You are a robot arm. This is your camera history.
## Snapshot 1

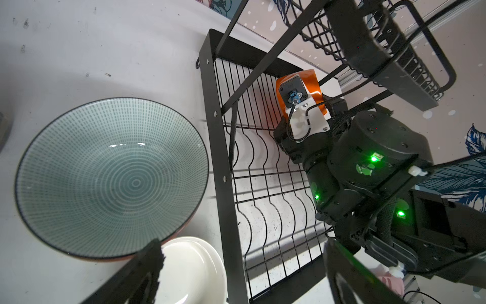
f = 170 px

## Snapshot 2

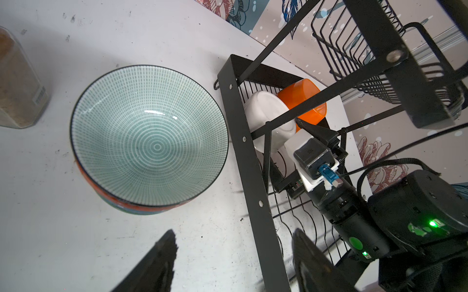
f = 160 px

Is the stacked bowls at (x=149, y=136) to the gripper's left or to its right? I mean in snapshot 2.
To line up with the stacked bowls at (x=149, y=136), the gripper must shift left.

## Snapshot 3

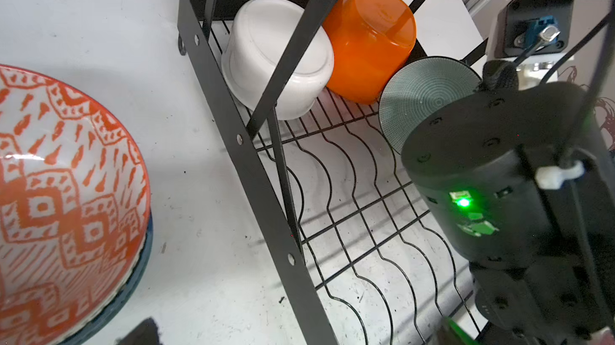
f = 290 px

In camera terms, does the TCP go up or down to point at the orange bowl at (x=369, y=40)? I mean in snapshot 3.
To be aimed dead at the orange bowl at (x=369, y=40), I should move in my camera view up.

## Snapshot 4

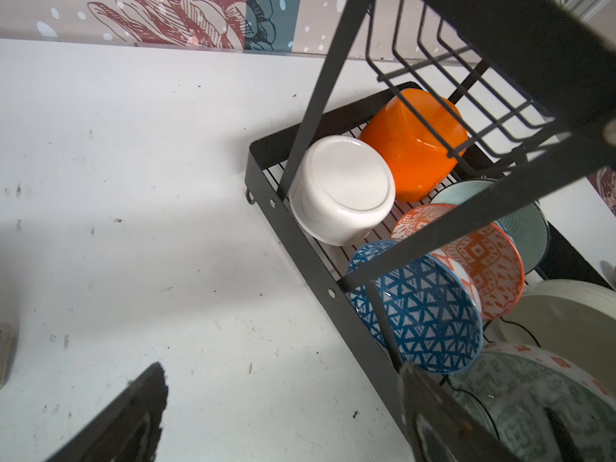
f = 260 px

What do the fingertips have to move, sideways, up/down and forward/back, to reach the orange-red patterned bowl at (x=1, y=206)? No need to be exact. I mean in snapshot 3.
To touch the orange-red patterned bowl at (x=1, y=206), the robot must shift its gripper 6 inches left, 0 inches up and 2 inches forward.

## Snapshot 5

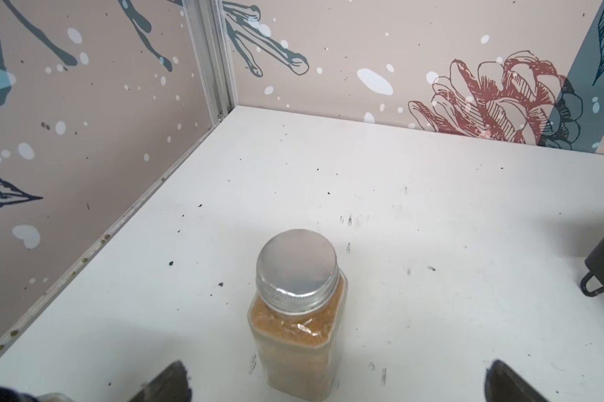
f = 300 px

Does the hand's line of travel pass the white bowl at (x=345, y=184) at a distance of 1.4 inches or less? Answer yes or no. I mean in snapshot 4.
no

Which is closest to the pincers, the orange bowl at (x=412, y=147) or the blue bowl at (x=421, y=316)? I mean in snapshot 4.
Of the orange bowl at (x=412, y=147) and the blue bowl at (x=421, y=316), the one the claw is nearest to is the blue bowl.

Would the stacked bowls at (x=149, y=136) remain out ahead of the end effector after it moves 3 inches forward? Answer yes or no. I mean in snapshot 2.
yes

